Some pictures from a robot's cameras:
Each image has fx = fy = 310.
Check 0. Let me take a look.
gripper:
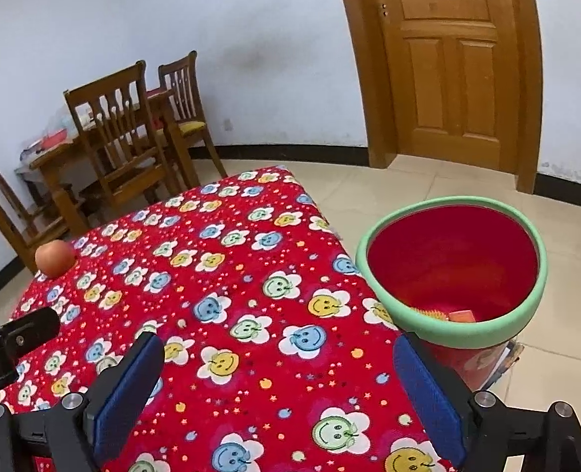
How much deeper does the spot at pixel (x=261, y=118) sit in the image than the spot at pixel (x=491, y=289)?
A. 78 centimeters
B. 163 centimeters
B. 163 centimeters

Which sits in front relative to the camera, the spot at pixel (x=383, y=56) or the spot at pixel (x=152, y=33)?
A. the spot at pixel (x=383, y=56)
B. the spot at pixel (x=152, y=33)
A. the spot at pixel (x=383, y=56)

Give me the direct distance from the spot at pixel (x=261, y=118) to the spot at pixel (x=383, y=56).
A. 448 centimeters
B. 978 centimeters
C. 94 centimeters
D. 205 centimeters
C. 94 centimeters

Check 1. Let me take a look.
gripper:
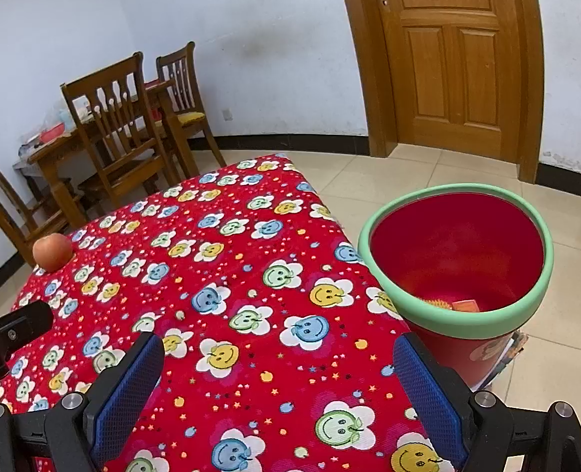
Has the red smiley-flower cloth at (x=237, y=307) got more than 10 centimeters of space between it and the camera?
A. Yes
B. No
A. Yes

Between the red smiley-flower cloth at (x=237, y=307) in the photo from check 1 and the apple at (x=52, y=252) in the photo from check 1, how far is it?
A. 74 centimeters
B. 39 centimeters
B. 39 centimeters

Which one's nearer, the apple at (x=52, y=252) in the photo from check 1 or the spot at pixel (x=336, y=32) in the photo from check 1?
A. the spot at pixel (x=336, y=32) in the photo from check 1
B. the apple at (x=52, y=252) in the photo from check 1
B. the apple at (x=52, y=252) in the photo from check 1

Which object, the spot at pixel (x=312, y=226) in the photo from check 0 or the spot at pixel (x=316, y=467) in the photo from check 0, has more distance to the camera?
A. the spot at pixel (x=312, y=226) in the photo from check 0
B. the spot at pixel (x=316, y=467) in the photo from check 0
A. the spot at pixel (x=312, y=226) in the photo from check 0

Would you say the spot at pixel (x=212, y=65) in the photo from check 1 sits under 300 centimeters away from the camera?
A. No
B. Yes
B. Yes

